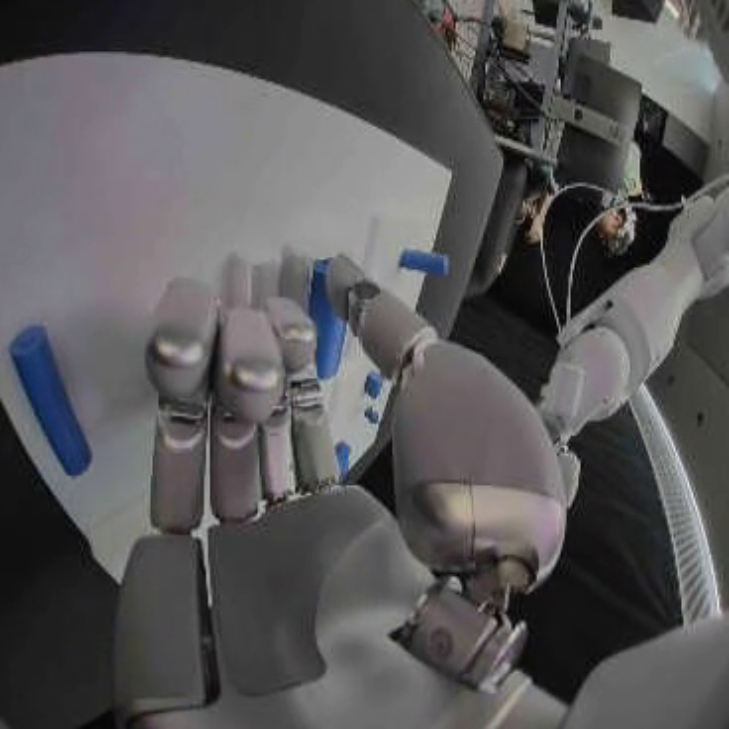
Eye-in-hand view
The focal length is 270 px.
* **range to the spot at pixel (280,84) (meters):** 0.09
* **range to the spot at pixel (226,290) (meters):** 0.12
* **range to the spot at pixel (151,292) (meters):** 0.09
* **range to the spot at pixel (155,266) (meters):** 0.09
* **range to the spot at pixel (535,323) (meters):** 2.67
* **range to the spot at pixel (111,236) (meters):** 0.07
